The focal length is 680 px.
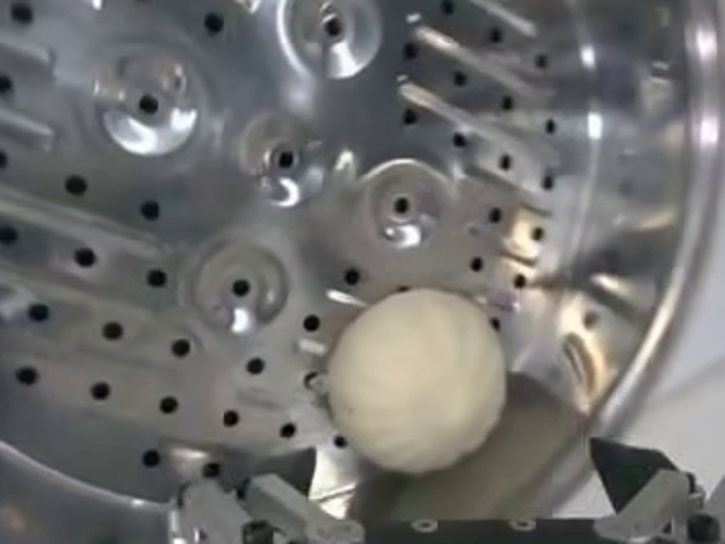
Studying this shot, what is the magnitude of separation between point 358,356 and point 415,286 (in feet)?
0.145

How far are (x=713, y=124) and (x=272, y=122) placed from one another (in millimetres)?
164

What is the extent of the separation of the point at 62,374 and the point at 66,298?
2.8cm

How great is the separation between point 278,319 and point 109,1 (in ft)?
0.409

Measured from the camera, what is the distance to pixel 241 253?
0.262 meters

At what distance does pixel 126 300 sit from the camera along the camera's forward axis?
9.90 inches

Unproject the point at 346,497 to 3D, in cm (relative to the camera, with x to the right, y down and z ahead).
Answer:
(-0.7, 9.8, 29.2)

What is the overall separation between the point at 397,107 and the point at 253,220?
7.2 cm

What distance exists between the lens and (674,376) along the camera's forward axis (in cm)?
54.1

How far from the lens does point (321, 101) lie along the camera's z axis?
0.854 ft

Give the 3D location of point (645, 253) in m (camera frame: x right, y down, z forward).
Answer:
(0.119, -0.008, 0.275)

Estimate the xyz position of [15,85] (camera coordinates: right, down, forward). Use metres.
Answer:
(-0.109, -0.059, 0.227)

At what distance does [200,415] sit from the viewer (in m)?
0.270

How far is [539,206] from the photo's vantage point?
0.982ft

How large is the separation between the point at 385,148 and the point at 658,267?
0.401 ft

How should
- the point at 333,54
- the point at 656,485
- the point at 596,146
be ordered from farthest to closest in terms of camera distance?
1. the point at 596,146
2. the point at 333,54
3. the point at 656,485

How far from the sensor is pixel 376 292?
0.285 metres

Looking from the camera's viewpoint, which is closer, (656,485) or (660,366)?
(656,485)

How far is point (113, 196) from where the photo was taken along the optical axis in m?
0.243

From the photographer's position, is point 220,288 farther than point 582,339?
No

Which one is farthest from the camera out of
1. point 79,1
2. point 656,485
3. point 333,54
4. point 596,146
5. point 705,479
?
point 705,479

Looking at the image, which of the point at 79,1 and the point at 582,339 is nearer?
the point at 79,1

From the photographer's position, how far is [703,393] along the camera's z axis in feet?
1.786
